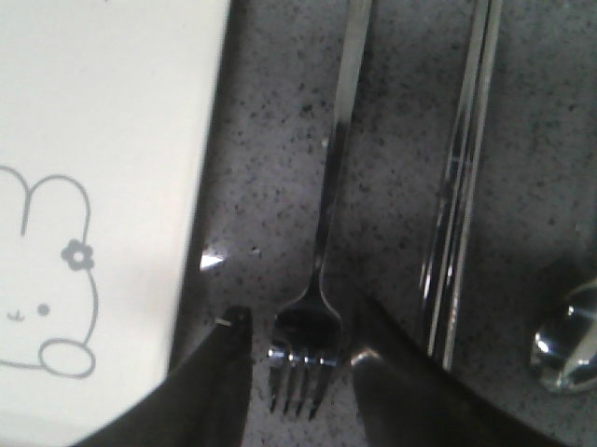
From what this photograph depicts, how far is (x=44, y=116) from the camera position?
166 mm

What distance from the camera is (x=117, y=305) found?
0.17 metres

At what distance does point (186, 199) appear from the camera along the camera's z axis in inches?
6.51

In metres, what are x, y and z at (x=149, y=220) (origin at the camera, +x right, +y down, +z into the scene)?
(-0.053, 0.003, 0.168)

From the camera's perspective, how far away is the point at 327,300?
0.17 metres

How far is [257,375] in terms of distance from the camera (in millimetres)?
173

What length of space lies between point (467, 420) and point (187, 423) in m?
0.04

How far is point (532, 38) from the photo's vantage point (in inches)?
6.61

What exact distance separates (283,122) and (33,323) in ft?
0.39

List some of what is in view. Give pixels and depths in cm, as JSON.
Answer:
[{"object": "fork", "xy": [309, 322], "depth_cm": 16.6}, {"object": "chopsticks", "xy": [462, 186], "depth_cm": 16.9}, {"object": "spoon", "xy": [568, 345], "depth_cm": 17.1}]

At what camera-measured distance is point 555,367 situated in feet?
0.56

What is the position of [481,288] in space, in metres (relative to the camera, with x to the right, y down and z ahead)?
(0.069, 0.028, 0.171)

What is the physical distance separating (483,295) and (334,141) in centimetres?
8.0

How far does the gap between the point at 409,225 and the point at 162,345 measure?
3.95 inches

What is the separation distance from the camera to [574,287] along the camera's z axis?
171 mm
